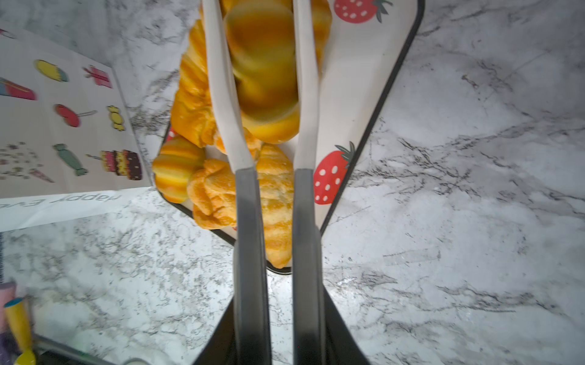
### What's the range from the camera to the spot at x=424, y=277 (millimeters)? Leave out the unit.
231

### Tell me whether the spot at x=203, y=97 is closer to the camera than the spot at x=86, y=280. (yes/no)
yes

### Camera-to-spot at x=453, y=304 range (millimeters)? Leave out the unit.
223

### distance camera the spot at x=364, y=161
Report lengths in millimeters. Leave out the unit.
246

### how far apart the spot at x=475, y=74 and the spot at x=77, y=196
Report lengths in millimeters. Leave out the unit.
463

### Is the spot at x=77, y=196 nearer than 390 mm to the camera or not? (yes/no)
yes

### Can you tell how far the spot at x=475, y=74 is from the camera (millimeters)? Leave out the unit.
215

### What is the true 3D distance from the spot at x=364, y=161 to the spot at x=86, y=280 (millimeters)? Leave out the unit.
534

